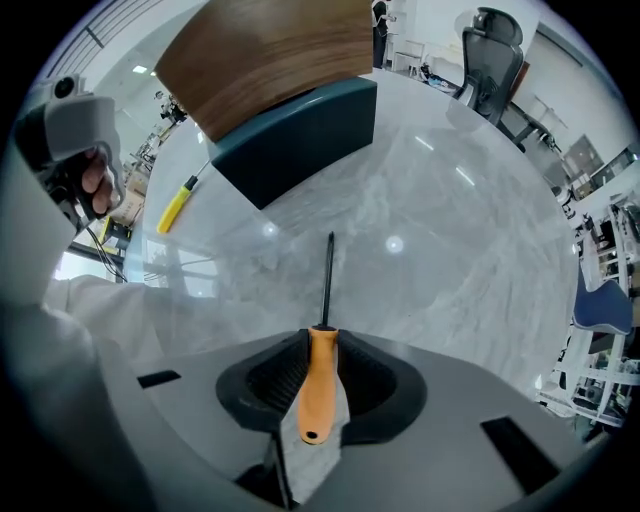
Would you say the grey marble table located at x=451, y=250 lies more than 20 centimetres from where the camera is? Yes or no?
no
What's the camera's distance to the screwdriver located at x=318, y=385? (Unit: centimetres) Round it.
roughly 10 centimetres
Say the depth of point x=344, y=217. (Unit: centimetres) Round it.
roughly 13 centimetres
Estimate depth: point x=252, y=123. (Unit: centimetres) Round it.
roughly 9 centimetres
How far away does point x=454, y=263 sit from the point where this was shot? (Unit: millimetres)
roughly 108 millimetres
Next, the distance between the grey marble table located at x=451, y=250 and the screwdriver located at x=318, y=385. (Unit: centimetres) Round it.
roughly 16 centimetres
